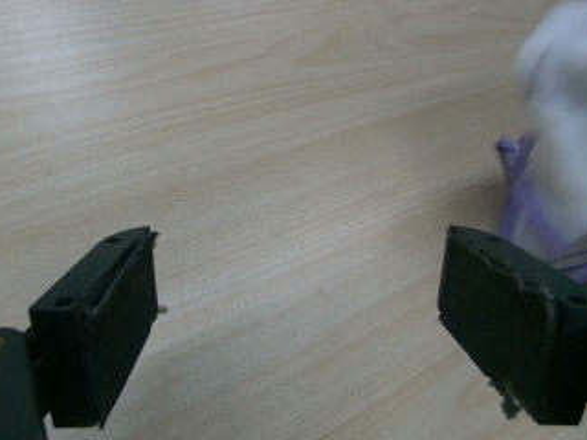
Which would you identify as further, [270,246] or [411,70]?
[411,70]

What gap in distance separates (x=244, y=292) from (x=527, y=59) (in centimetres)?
13.1

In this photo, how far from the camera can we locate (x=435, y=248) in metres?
0.174

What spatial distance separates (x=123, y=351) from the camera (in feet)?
0.247

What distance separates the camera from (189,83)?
0.195 meters

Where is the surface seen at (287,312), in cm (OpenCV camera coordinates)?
(-0.3, 3.3, 14.1)

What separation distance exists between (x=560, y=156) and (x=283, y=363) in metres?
0.117

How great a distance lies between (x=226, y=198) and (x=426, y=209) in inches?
3.57

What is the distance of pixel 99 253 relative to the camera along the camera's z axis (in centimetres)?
7.8

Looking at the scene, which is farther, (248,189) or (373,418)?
(248,189)

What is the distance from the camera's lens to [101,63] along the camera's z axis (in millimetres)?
189

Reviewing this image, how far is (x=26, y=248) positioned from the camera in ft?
0.428

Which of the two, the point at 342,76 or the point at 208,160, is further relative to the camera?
the point at 342,76

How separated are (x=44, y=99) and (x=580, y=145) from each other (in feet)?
0.688

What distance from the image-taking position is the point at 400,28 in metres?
0.272

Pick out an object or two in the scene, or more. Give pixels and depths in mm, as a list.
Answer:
- cloth [586, 145]: 139 mm

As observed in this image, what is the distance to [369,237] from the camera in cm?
16.8

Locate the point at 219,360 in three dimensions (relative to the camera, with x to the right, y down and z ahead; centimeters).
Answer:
(-2.4, 4.5, 12.7)
